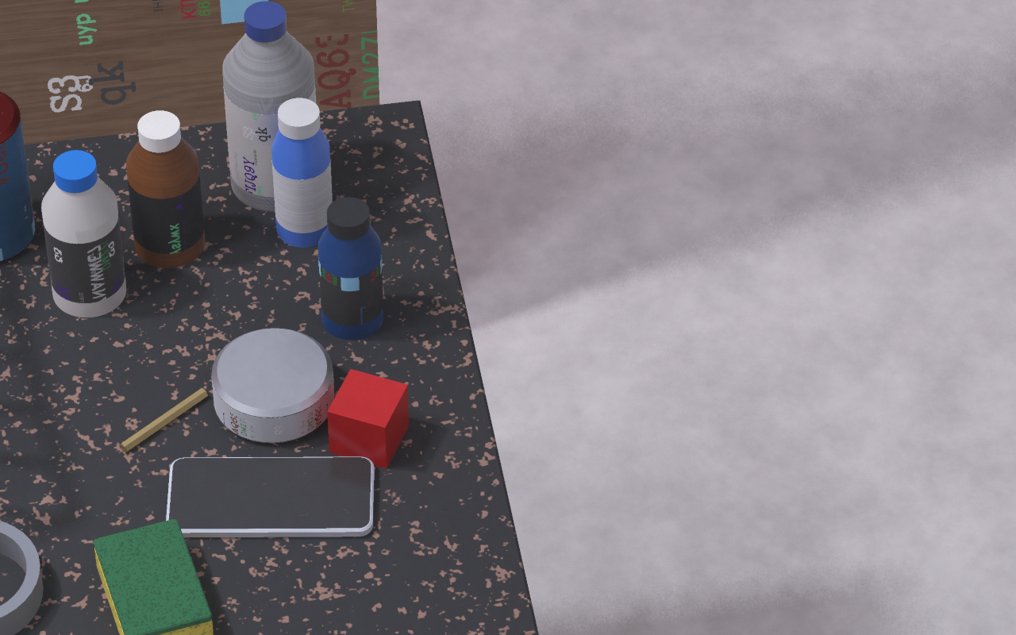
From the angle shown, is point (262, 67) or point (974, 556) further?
point (974, 556)

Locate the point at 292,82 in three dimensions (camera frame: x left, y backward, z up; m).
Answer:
(0.155, -2.583, 0.170)

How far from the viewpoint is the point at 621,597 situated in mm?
3257

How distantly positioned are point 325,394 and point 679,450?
3.060 ft

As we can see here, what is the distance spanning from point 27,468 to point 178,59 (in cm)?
73.2

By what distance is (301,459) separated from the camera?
2.48 meters

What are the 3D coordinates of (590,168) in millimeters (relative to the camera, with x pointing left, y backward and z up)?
(-83, -3643, 151)

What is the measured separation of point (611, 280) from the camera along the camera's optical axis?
139.11 inches

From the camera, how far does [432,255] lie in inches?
103.61

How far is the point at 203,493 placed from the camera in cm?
246.2

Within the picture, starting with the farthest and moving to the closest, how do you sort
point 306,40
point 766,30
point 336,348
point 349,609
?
point 766,30 > point 306,40 > point 336,348 > point 349,609

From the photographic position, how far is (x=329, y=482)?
8.101ft

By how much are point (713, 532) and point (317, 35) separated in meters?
0.59

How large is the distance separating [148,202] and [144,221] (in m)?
0.02

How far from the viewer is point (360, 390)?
2481mm

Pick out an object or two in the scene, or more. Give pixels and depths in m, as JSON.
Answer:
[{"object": "phone", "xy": [271, 496], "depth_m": 2.460}, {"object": "bottle", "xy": [259, 96], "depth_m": 2.580}]

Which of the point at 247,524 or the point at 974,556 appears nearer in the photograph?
the point at 247,524

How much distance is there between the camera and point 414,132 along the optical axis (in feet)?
8.93
